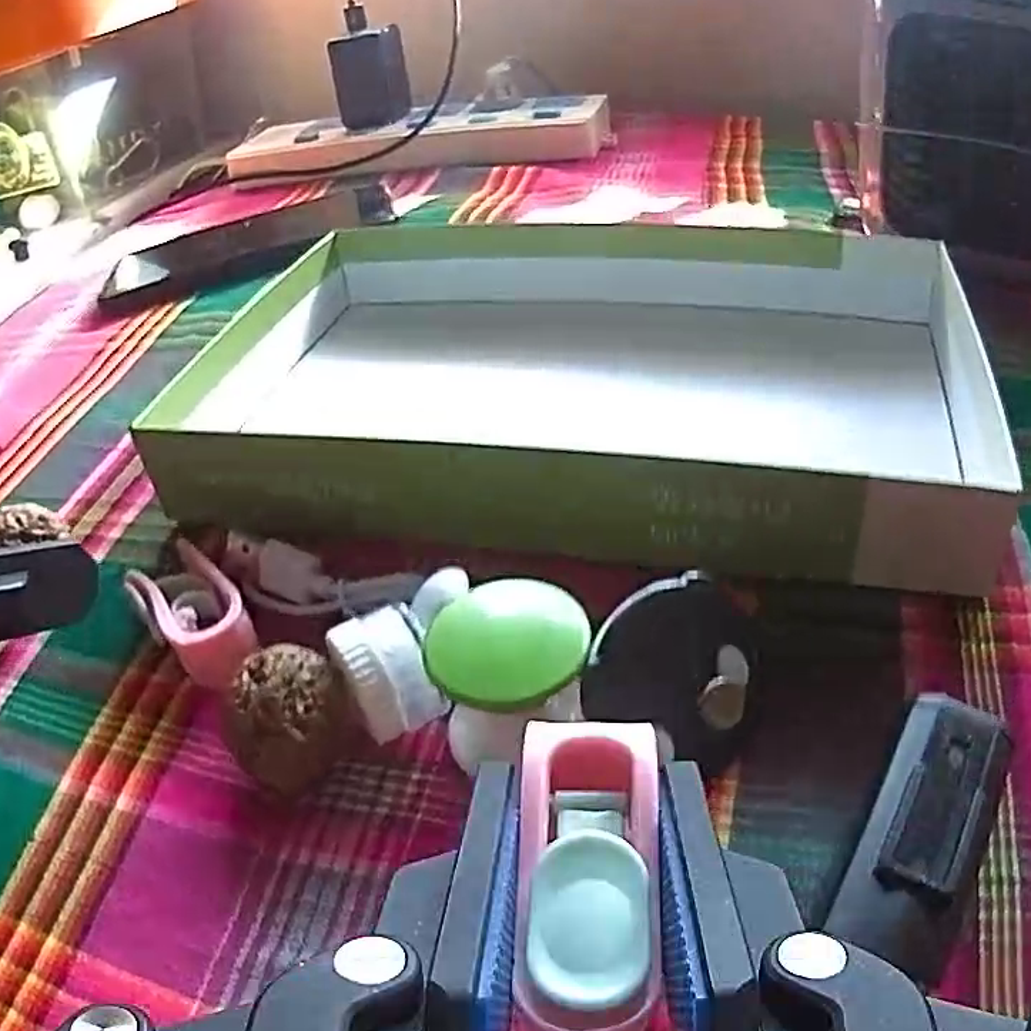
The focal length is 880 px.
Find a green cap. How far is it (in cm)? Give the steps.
Pixel: (508, 645)
Opposite edges: (424, 645), (588, 645)
Size in the image = 588 - 424 = 164 px
True size: about 3.2 cm
Depth = focal length * true size / size in the image = 880 * 3.2 / 164 = 17.2 cm
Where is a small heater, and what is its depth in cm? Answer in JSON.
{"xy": [998, 91], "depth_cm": 27.7}
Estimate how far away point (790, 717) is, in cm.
18.7
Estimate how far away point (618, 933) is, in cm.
9.8
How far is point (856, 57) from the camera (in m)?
0.529
